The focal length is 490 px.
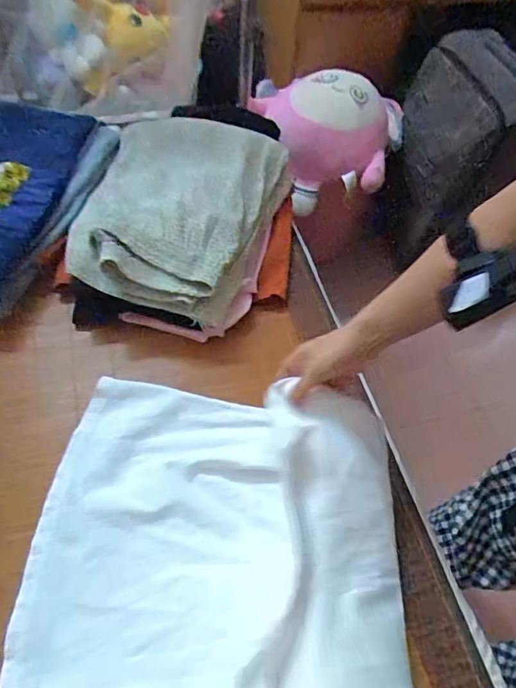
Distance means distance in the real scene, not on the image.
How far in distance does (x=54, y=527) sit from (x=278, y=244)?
19.64 inches

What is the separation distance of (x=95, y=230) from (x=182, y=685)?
0.526 meters

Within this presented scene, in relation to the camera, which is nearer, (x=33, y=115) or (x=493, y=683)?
(x=493, y=683)

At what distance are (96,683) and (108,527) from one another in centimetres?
14.0

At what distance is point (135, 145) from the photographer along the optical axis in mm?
823

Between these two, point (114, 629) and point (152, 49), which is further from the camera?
point (152, 49)

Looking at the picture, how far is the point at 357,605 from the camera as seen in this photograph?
45.5 centimetres

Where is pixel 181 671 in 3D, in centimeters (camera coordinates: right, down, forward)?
(-7.2, 31.2, 47.0)

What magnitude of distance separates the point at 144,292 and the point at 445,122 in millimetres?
931

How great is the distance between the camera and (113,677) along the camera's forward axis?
0.465 metres

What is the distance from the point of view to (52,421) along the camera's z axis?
61.5 cm

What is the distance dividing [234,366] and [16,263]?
13.23 inches

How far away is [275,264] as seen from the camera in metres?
0.756

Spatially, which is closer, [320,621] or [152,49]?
[320,621]

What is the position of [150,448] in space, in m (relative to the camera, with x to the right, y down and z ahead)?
(-0.129, 0.126, 0.594)

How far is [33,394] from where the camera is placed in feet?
2.090

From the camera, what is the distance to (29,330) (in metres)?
0.700

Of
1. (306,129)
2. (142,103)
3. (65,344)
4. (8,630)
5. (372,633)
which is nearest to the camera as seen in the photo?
(372,633)

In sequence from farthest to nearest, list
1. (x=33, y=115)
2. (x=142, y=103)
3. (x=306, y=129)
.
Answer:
(x=142, y=103)
(x=306, y=129)
(x=33, y=115)

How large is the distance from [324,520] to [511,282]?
0.900ft

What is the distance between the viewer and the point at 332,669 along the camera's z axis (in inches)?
15.67

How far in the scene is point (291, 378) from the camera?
0.547 metres

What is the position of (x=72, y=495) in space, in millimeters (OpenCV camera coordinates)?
(-208, 171, 555)
